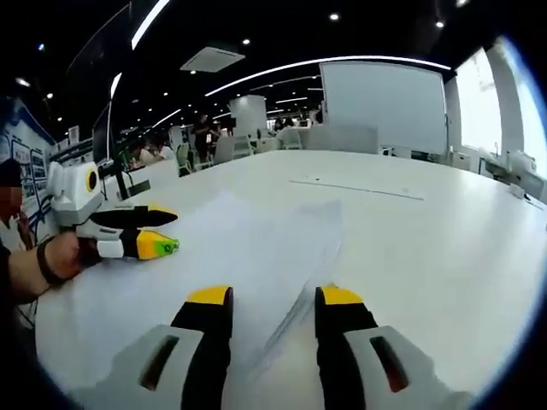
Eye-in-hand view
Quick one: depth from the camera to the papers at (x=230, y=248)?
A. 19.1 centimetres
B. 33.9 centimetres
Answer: A. 19.1 centimetres
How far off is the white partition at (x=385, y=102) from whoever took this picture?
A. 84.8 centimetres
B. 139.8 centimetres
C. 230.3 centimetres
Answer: A. 84.8 centimetres
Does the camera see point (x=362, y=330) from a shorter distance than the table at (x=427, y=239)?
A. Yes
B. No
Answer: A. Yes
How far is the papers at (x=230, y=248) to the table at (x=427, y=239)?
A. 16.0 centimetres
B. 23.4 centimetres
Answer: B. 23.4 centimetres
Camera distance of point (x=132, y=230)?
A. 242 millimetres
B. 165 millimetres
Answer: B. 165 millimetres
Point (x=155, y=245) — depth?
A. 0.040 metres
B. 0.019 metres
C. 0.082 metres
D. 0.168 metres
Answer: D. 0.168 metres
